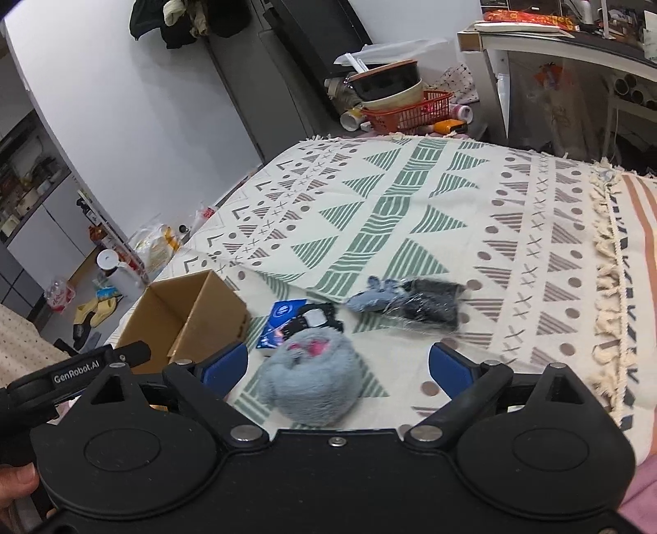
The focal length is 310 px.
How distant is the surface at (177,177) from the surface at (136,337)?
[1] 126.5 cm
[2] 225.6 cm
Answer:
[1]
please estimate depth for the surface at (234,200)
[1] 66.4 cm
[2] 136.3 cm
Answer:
[1]
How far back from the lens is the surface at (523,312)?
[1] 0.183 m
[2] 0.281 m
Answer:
[2]
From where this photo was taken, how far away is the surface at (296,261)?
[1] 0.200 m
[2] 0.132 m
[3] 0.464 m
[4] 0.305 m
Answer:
[3]
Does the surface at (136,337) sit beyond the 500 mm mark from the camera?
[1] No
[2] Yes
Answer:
[1]
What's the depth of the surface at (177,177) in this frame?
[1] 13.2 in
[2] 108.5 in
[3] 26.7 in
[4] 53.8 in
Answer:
[4]
